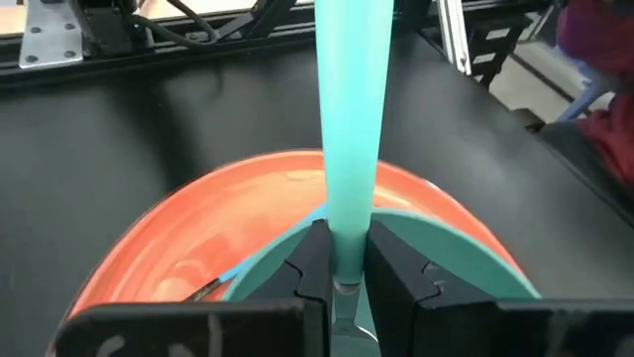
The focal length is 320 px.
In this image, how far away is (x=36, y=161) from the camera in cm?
24.6

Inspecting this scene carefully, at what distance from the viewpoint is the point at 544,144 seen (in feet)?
1.002

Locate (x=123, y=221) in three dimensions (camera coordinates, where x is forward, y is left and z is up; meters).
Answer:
(0.222, 0.137, -0.028)

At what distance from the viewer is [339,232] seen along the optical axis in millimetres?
96

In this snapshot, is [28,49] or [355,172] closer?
[355,172]

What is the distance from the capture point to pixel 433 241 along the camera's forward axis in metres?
0.153

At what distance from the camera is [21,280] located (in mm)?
194

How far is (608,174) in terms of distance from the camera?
51.7 cm

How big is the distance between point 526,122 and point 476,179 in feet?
0.381

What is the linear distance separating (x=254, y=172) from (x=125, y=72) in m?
0.192

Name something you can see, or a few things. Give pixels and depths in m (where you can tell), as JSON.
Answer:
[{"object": "thin light-blue fork", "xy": [220, 283]}, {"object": "spoon", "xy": [347, 119], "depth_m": 0.080}]

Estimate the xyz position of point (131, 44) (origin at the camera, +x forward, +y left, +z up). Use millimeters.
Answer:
(310, 184, 134)

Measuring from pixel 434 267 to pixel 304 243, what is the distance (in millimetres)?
33

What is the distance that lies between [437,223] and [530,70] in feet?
6.742

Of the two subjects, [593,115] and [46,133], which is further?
[593,115]

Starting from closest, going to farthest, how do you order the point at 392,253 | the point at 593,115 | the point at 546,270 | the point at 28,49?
the point at 392,253 → the point at 546,270 → the point at 28,49 → the point at 593,115

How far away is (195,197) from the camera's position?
21.9 cm

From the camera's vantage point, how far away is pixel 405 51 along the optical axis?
0.382 metres
